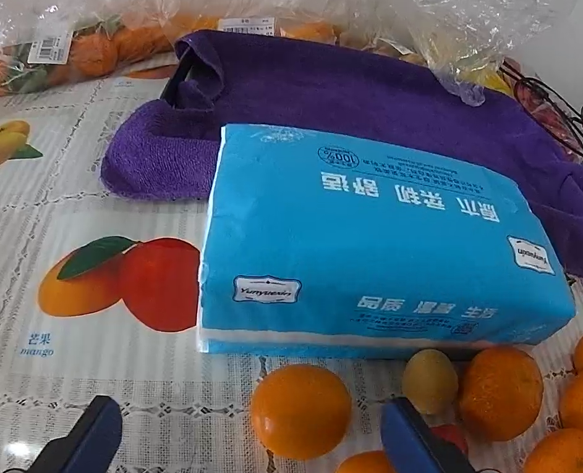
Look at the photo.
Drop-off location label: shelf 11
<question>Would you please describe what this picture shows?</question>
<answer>A blue packet with white writing lies on a fruit-patterned tablecloth, with orange fruits in front of it, a purple cloth behind it, and clear plastic bags at the back.</answer>
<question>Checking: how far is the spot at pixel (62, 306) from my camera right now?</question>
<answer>The range from the camera to the spot at pixel (62, 306) is 14.5 cm.</answer>
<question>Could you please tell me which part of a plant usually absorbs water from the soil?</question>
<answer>The roots</answer>
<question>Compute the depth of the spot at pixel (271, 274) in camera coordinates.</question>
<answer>Along the camera's viewing axis, the spot at pixel (271, 274) is 10.8 cm out.</answer>
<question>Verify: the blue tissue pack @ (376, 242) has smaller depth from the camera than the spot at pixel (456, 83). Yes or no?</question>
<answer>Yes.</answer>
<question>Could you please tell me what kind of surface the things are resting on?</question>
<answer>They are resting on a surface covered with a light tablecloth printed with fruit pictures.</answer>
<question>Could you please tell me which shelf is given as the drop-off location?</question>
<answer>The drop-off location is shelf 11.</answer>
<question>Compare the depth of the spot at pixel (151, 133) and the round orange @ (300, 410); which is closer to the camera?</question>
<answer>Comparing the spot at pixel (151, 133) and the round orange @ (300, 410), the smaller distance from the camera belongs to the round orange @ (300, 410).</answer>
